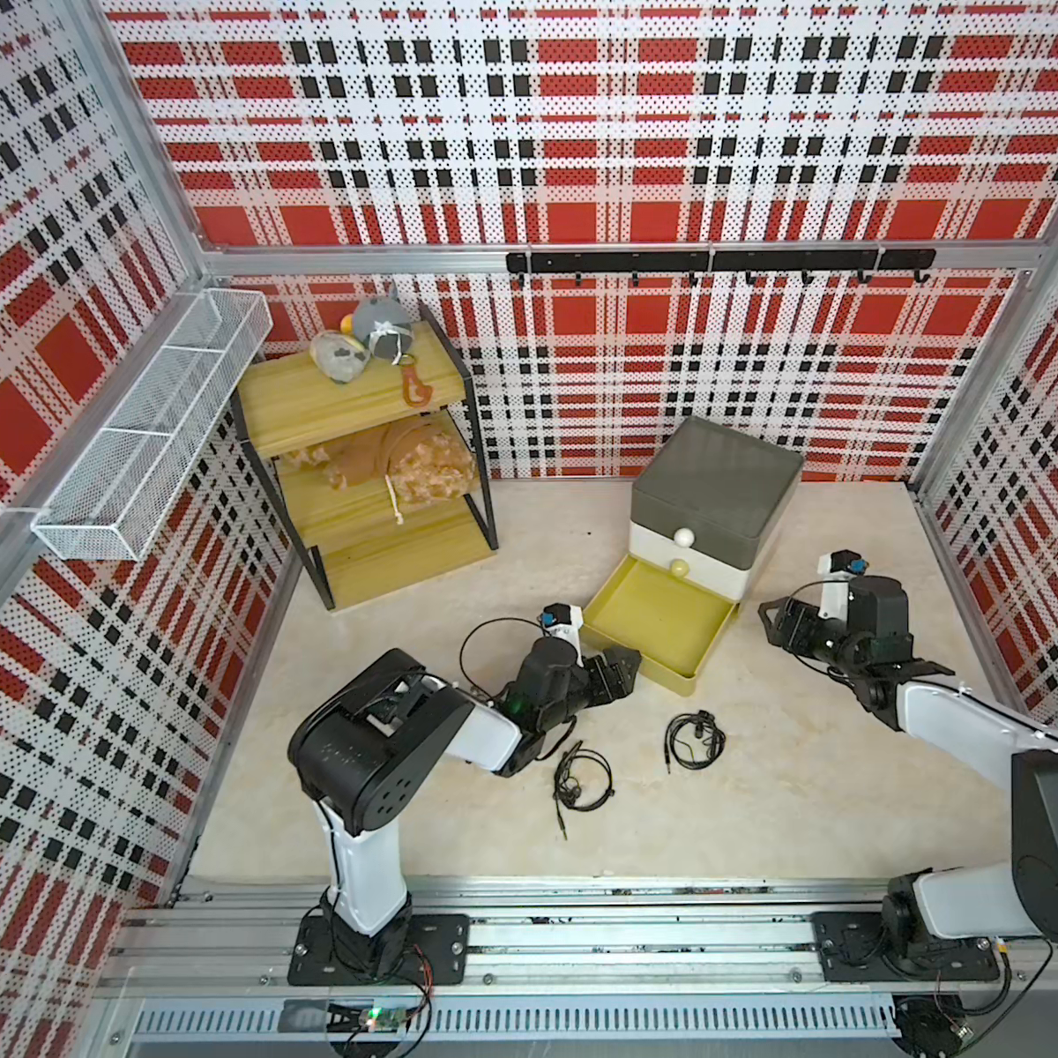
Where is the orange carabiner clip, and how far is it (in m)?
(424, 396), 0.868 m
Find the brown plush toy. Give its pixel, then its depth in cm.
(423, 460), 89.9 cm
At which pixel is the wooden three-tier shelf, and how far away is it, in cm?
(374, 488), 96.8 cm
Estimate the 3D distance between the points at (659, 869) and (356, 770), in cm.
47.5
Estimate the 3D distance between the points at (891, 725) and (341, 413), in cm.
75.6
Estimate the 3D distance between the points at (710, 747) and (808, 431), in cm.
63.3
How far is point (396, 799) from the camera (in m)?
0.502
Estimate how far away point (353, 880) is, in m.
0.573
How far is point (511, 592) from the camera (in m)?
1.085
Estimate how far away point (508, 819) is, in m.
0.850
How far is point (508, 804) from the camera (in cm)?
86.2
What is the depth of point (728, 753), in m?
0.909
